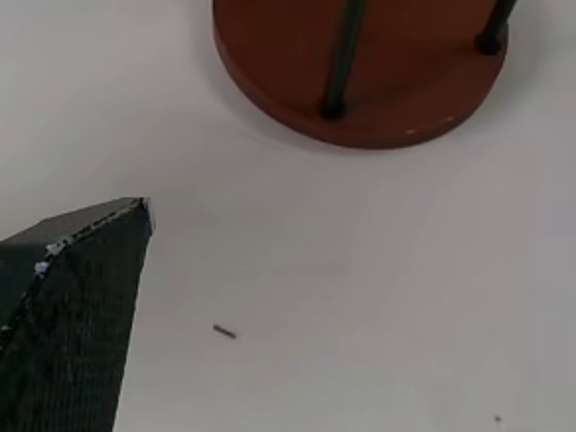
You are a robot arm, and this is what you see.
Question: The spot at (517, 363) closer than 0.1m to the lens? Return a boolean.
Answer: False

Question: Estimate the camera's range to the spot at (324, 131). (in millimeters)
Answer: 238mm.

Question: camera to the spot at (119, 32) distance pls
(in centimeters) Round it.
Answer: 26cm.

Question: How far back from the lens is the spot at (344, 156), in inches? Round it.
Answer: 10in.

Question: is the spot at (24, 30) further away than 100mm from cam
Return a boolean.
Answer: True

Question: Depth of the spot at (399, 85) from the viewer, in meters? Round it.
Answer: 0.25m.

